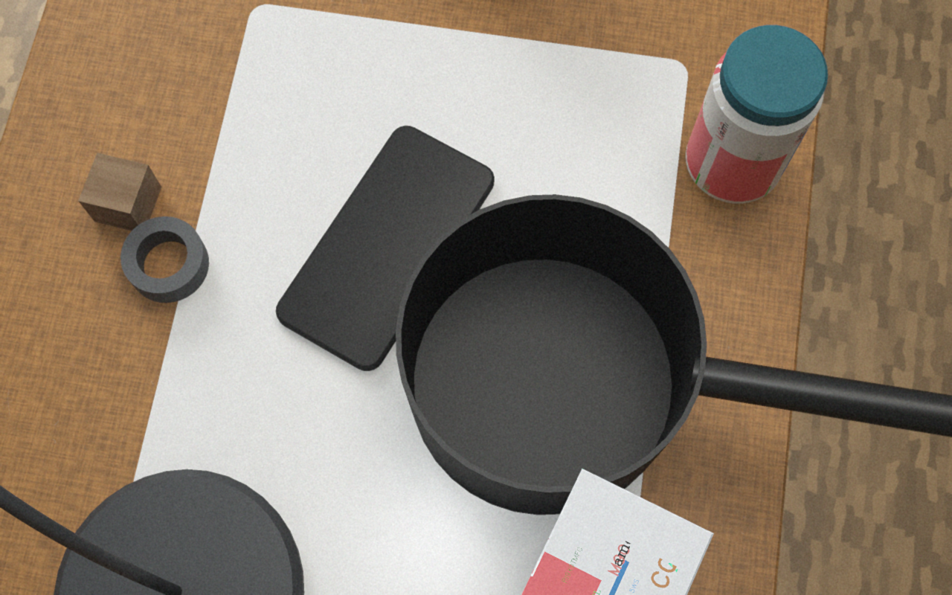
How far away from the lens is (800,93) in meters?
0.679

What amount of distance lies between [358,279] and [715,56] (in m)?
0.288

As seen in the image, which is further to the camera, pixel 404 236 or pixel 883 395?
pixel 404 236

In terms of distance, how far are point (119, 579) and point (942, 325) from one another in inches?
48.51

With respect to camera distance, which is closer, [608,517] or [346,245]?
[608,517]

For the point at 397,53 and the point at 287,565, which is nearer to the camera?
the point at 287,565

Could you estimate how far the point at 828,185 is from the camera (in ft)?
5.482

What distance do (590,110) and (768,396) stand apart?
255mm

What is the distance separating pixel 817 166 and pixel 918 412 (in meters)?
1.106

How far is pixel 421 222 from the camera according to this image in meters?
0.778

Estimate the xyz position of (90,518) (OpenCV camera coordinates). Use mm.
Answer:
(-226, 129, 709)

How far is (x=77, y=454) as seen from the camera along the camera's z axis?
0.739 meters

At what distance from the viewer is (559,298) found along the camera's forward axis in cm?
76.5

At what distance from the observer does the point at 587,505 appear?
19.94 inches

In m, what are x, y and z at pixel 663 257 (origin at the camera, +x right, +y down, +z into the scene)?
(0.106, -0.023, 0.687)

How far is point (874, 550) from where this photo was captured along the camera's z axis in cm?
151.1

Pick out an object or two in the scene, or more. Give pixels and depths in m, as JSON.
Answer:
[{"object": "pot", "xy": [581, 355], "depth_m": 0.753}, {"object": "phone", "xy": [381, 245], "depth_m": 0.773}]

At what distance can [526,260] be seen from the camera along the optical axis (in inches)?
30.46
